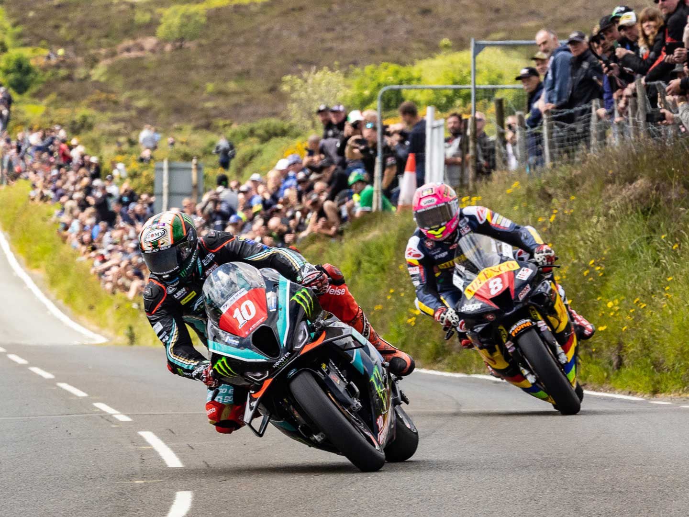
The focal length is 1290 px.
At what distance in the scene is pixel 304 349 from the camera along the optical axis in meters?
7.33

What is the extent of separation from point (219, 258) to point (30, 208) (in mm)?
46609

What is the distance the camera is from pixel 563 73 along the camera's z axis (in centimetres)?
1612

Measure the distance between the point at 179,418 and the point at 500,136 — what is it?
398 inches

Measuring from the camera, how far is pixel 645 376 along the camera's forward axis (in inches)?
508

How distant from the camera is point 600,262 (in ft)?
49.0

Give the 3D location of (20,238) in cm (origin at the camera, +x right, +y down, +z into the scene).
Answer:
(-1333, -84, 5291)

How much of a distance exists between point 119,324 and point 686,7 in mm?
26337

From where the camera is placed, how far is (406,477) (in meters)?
7.48

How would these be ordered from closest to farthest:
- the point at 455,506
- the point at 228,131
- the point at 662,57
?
the point at 455,506 → the point at 662,57 → the point at 228,131

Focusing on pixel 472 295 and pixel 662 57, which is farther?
pixel 662 57

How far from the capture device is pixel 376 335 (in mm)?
9195

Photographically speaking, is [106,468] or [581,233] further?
[581,233]

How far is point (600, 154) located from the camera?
16.3 metres

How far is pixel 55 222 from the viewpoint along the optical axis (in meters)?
50.2

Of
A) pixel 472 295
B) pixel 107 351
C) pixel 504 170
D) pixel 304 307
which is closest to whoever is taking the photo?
pixel 304 307

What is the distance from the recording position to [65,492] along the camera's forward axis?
7.38 metres

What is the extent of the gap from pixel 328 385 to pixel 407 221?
14243 millimetres

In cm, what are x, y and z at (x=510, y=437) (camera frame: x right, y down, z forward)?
(122, 131, 943)

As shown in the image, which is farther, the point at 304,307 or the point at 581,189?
the point at 581,189

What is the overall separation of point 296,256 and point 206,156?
6551 cm

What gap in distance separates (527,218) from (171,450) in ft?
30.0

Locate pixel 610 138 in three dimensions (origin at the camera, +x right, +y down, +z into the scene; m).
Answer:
(3.33, -1.50, 16.08)
